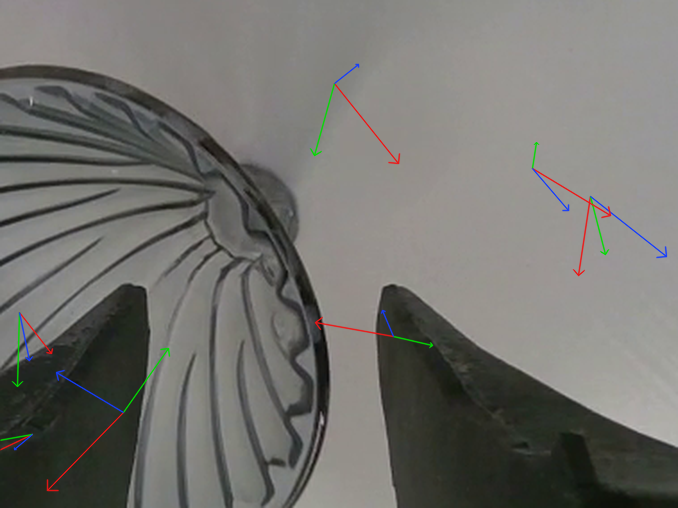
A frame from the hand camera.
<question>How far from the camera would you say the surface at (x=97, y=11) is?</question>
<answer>Around 22.3 cm.</answer>
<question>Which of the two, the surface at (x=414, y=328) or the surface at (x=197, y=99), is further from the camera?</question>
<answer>The surface at (x=197, y=99).</answer>
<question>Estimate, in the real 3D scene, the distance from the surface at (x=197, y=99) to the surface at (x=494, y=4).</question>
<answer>Around 8.8 cm.</answer>
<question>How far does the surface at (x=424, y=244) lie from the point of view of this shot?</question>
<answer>Around 21.4 cm.</answer>
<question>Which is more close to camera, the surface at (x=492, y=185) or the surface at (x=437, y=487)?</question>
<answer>The surface at (x=437, y=487).</answer>
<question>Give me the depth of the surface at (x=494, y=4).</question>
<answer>Around 18.6 cm.</answer>
